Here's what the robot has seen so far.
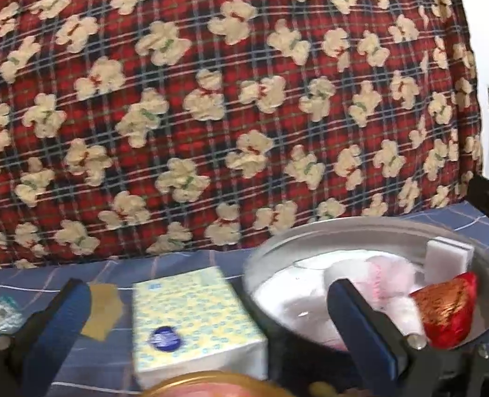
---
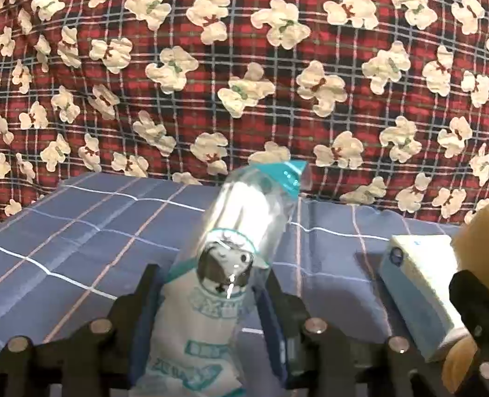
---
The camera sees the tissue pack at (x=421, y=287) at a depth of 20.1 centimeters.
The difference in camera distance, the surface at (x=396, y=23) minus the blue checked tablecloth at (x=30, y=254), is 6.7 centimeters.
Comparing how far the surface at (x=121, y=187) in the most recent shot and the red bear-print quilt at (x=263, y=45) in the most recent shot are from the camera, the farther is the surface at (x=121, y=187) in the most recent shot.
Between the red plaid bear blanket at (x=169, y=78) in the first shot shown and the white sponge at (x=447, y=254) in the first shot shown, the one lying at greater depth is the red plaid bear blanket.
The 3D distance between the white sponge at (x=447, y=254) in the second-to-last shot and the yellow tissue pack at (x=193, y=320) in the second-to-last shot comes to 27.1 centimeters.
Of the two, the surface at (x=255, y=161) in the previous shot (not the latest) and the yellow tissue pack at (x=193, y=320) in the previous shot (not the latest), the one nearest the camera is the yellow tissue pack at (x=193, y=320) in the previous shot (not the latest).
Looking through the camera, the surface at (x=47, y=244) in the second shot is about 25.5 centimeters away.
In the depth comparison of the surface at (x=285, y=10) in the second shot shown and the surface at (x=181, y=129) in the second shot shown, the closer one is the surface at (x=285, y=10) in the second shot shown.
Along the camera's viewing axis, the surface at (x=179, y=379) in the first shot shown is 14.3 centimeters out.
